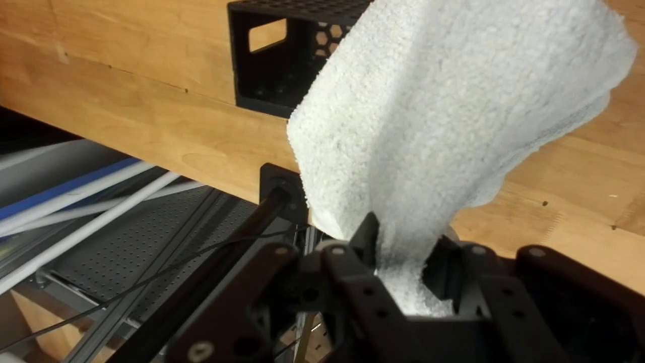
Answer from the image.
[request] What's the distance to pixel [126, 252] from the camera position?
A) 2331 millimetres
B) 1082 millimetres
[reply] B
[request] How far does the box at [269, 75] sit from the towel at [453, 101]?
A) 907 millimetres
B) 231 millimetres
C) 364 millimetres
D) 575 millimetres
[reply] B
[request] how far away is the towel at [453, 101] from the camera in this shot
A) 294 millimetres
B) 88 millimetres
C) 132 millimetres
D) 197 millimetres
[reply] C
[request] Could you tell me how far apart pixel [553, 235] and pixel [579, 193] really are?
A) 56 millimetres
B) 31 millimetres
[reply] A
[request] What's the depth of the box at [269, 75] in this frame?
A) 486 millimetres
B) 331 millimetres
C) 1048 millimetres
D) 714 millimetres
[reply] B
